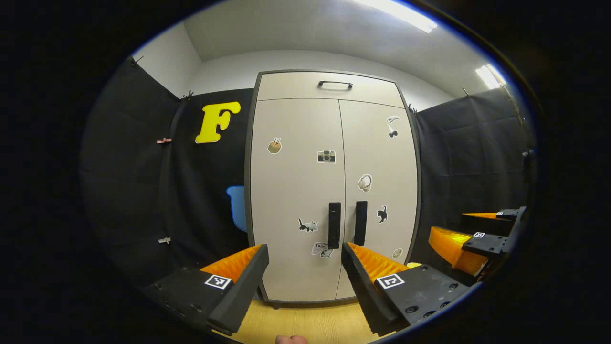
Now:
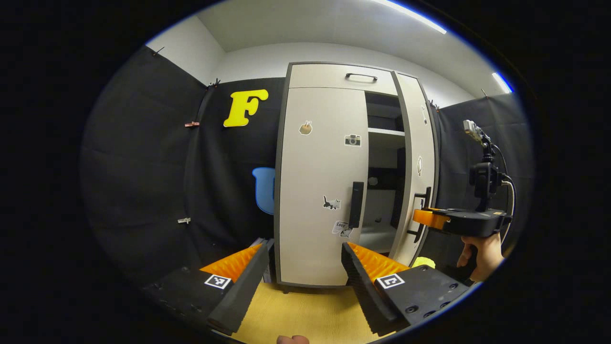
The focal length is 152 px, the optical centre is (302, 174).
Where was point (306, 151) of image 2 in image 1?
[276, 171]
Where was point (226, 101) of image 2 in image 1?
[198, 114]
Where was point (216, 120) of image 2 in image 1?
[188, 136]
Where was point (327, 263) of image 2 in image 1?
[312, 282]
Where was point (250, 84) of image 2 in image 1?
[222, 96]
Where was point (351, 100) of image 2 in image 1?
[324, 111]
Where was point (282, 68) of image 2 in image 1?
[253, 78]
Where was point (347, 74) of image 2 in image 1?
[320, 82]
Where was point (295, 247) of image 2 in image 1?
[276, 270]
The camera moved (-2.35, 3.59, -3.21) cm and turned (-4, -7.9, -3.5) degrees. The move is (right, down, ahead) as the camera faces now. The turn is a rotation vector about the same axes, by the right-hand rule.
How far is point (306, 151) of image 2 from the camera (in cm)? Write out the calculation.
In image 1: (276, 171)
Lens distortion: small
Corrected for the turn = (276, 171) rotated by (4, 7.9, 3.5) degrees = (298, 160)
Disparity in y = 160 - 151 = 9 px, too small to triangulate
Depth ~ 44.1 cm
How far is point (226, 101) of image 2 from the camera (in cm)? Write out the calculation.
In image 1: (198, 114)
Lens distortion: too large to triangulate
Depth ~ 87.9 cm
